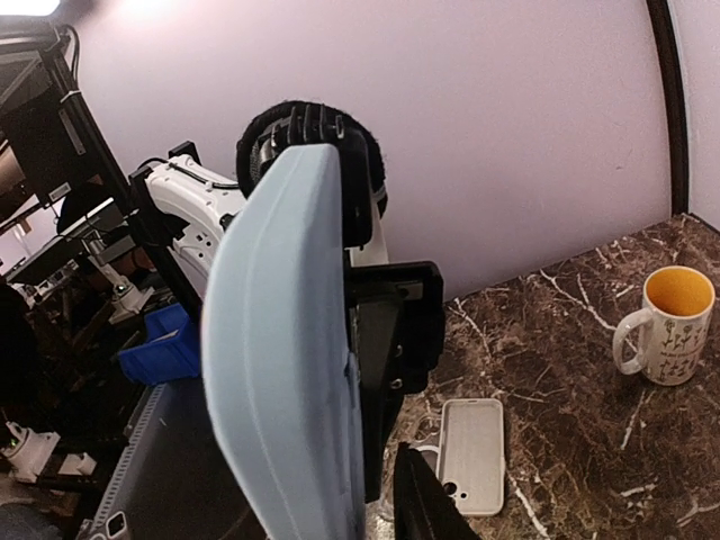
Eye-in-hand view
Depth of the surface at (496,35) from the viewer (inches)?
19.1 inches

Give the depth of the surface at (584,413) relative to the camera. Answer in inches.
14.8 inches

Which of these is closer to the viewer: the surface at (300,45) or the surface at (496,482)?
The surface at (496,482)

Which is at less depth: the surface at (50,331) or the surface at (649,421)?
The surface at (649,421)

Can you estimate how far the surface at (496,35) is from the surface at (50,331) (inches)?
143.4 inches

Please tell me the depth of the surface at (257,66) as seen from the camera. Answer in inches.
20.3 inches

Estimate the distance that separates the surface at (300,45) and the surface at (496,482). Answer in inches.
24.6 inches

